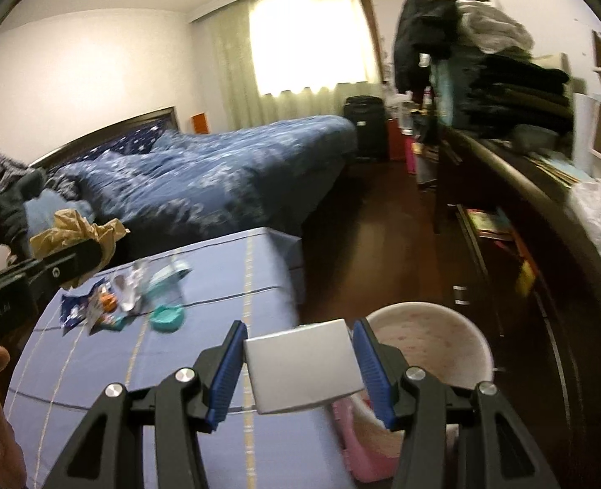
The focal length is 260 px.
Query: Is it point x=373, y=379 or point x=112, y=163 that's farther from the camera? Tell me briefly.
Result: Point x=112, y=163 is the more distant one.
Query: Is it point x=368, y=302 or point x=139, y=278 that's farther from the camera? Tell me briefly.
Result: Point x=368, y=302 is the more distant one.
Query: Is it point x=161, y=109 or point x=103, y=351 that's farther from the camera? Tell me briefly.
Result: Point x=161, y=109 is the more distant one.
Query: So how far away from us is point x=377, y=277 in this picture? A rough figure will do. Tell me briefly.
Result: Maybe 110 centimetres.
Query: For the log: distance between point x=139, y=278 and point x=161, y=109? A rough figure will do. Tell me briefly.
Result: Estimated: 298 centimetres.
